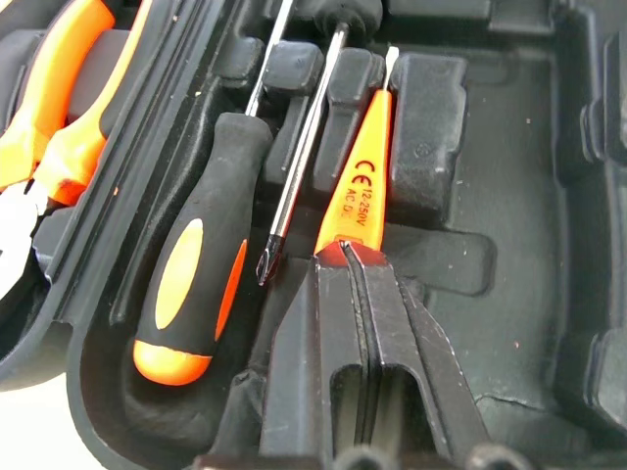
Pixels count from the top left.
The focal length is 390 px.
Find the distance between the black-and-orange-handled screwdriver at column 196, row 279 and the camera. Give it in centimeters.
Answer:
10.9
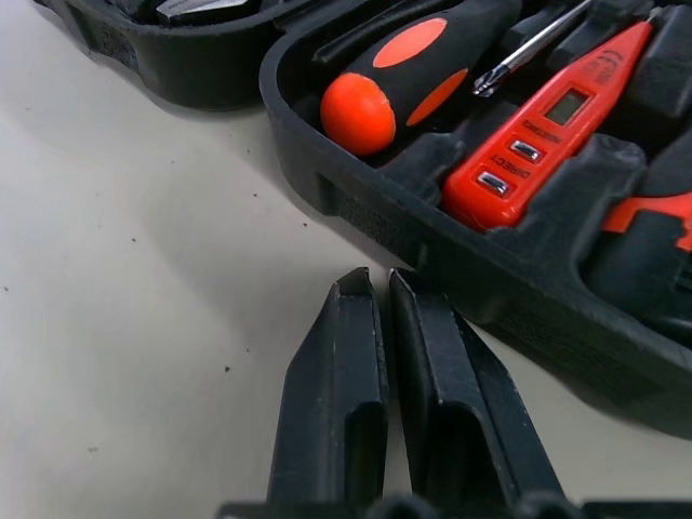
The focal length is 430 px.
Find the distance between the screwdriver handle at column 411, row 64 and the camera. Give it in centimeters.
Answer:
10.8
